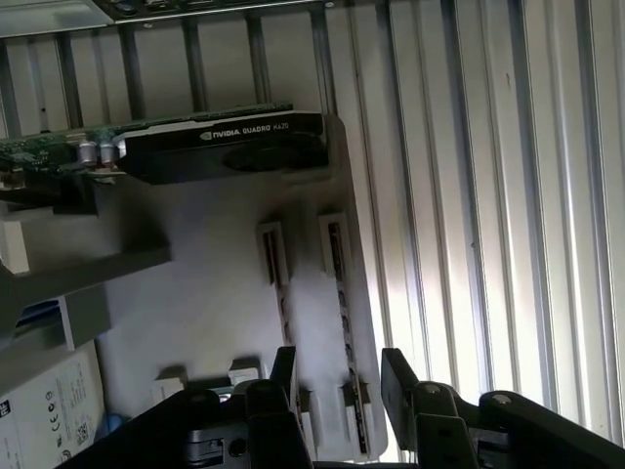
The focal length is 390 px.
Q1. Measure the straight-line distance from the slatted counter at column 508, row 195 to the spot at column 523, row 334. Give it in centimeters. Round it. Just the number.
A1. 9

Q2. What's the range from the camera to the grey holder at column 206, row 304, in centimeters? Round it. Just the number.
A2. 24

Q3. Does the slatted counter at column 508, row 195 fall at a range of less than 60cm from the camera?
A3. Yep

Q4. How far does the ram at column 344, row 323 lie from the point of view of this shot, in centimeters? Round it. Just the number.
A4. 24

